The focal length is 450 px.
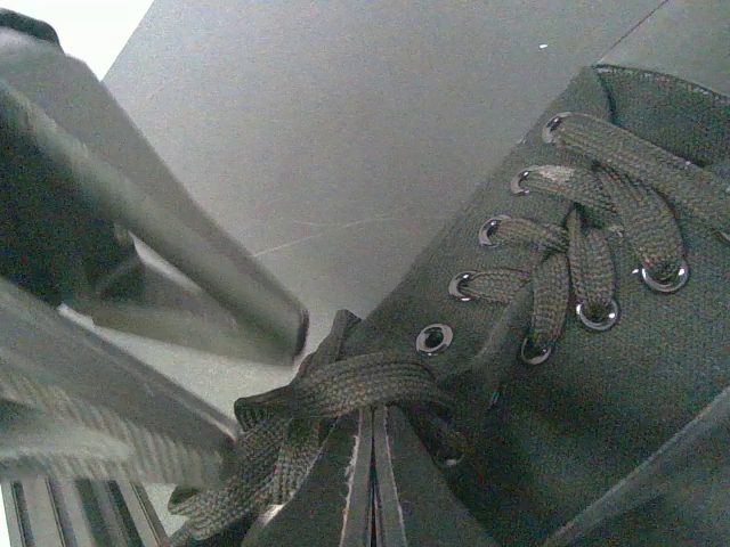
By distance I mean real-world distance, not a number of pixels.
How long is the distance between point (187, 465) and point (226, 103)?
30.7 centimetres

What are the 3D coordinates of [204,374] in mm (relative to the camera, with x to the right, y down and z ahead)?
(-79, 51, 227)

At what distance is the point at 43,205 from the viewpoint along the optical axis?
3.85 inches

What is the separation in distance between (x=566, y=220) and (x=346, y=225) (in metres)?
0.120

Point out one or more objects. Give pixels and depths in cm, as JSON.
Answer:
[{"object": "shoe", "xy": [593, 377], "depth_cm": 9.6}]

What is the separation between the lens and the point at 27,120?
0.268 feet

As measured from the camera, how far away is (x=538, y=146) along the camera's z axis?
120 mm

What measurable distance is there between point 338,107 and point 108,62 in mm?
458

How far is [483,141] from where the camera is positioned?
0.183 metres

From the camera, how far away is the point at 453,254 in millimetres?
120

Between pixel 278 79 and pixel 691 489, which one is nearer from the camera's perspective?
pixel 691 489

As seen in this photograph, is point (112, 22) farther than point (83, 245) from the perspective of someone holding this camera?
Yes

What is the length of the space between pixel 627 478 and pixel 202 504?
0.301ft

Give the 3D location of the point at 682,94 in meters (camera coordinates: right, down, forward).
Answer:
(0.072, -0.041, 0.099)

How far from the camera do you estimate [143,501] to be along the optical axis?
218 millimetres

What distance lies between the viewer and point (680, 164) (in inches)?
3.69

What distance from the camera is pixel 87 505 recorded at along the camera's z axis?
0.240 m

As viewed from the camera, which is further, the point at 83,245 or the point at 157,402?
the point at 83,245
